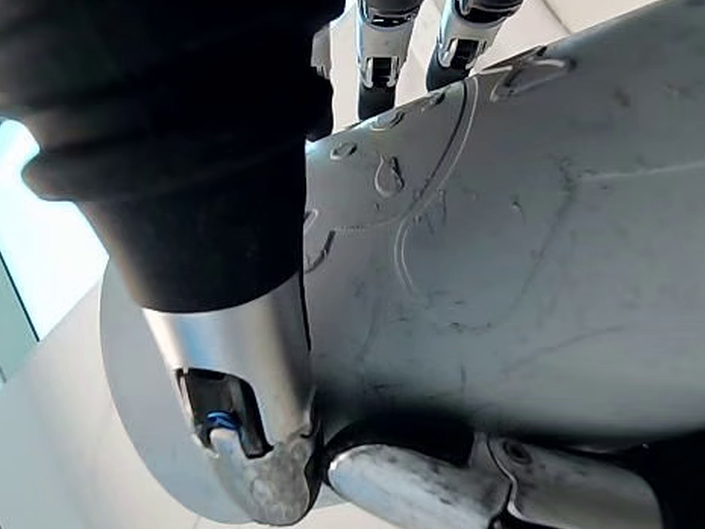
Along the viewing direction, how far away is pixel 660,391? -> 8.6 centimetres
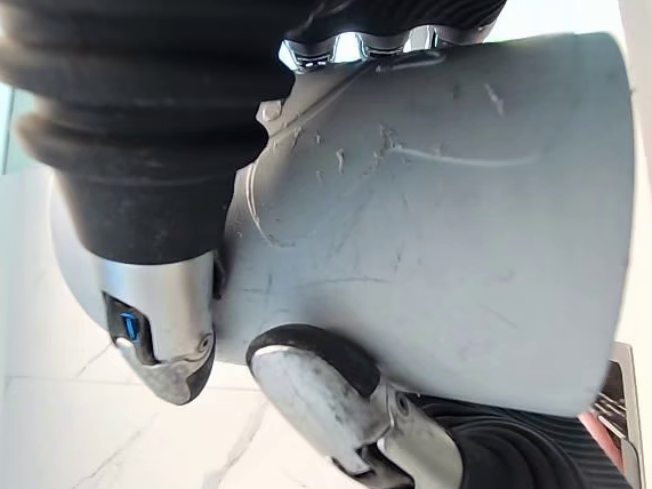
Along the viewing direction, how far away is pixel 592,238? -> 6.1 centimetres
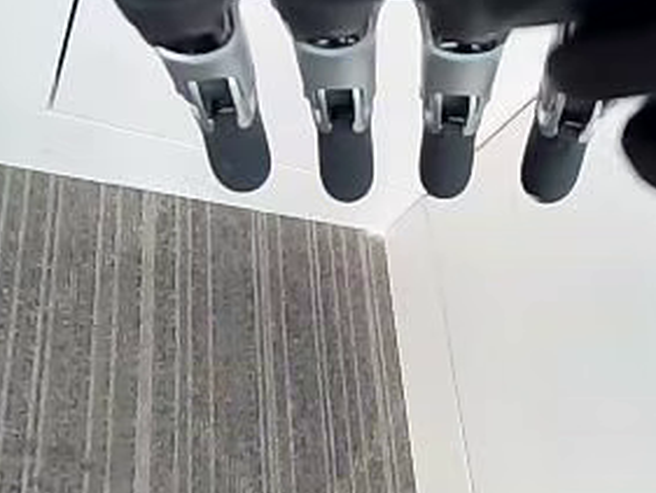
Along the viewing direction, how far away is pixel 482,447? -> 65.5 centimetres
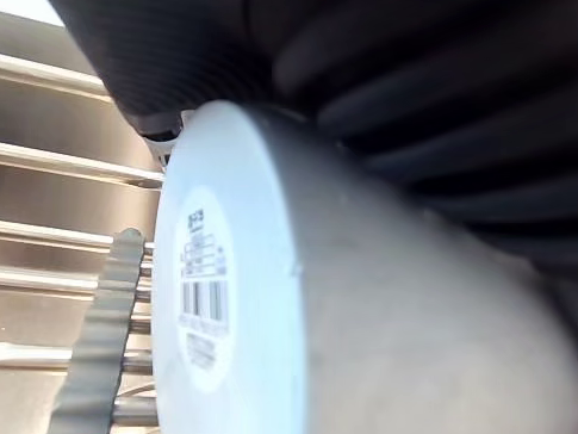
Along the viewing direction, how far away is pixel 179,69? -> 7.1 centimetres
